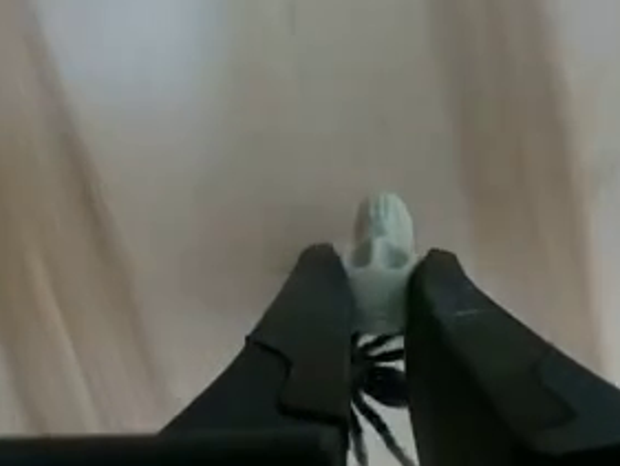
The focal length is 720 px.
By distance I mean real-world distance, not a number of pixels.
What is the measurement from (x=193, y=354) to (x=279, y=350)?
49mm

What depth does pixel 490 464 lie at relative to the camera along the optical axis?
0.218 feet

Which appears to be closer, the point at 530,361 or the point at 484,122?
the point at 530,361

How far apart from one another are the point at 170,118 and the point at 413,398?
54 mm

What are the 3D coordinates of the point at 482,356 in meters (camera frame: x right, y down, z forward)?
(0.018, 0.012, 0.074)

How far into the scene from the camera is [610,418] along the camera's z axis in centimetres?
6.2

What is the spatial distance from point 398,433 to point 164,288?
0.05 meters

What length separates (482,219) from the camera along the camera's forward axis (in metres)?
0.12

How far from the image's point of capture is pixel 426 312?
8.6 cm

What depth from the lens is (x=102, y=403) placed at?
12.3 cm

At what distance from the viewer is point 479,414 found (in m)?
0.07

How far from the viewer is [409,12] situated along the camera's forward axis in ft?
0.35

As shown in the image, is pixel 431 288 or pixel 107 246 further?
pixel 107 246

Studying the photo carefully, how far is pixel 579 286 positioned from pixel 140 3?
8.4 cm

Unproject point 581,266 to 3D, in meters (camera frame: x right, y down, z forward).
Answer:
(0.046, 0.005, 0.120)

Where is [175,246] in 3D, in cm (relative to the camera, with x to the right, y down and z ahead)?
(-2.1, 0.2, 11.6)

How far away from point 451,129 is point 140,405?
6.9 cm

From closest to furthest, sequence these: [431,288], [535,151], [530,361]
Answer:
[530,361], [431,288], [535,151]

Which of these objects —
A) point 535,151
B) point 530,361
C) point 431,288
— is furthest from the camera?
point 535,151

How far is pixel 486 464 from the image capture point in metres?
0.07

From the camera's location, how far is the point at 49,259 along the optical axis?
11.6cm

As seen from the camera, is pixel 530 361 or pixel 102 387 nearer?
pixel 530 361

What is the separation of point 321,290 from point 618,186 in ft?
0.19
